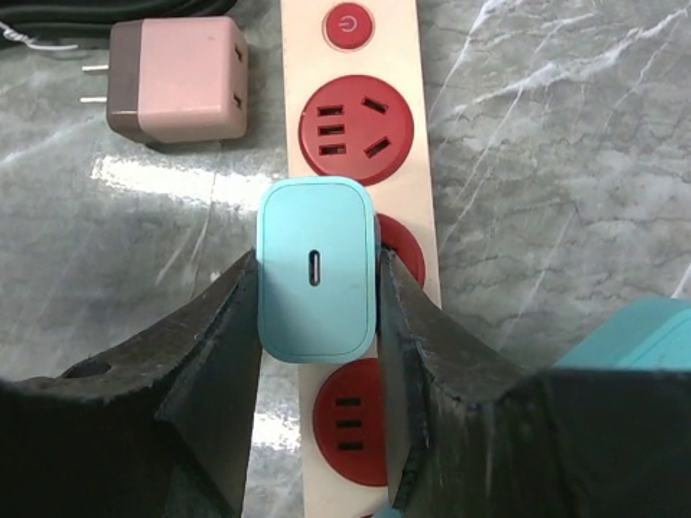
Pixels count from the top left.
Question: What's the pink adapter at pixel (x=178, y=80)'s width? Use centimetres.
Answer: Roughly 4.8 cm.

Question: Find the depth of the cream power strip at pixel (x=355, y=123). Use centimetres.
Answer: 17.8 cm.

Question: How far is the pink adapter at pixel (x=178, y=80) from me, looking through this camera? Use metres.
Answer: Depth: 0.194 m.

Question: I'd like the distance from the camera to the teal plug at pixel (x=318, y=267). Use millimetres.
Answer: Looks like 131 mm.

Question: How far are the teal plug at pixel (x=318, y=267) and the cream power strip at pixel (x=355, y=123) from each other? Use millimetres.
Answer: roughly 62 mm

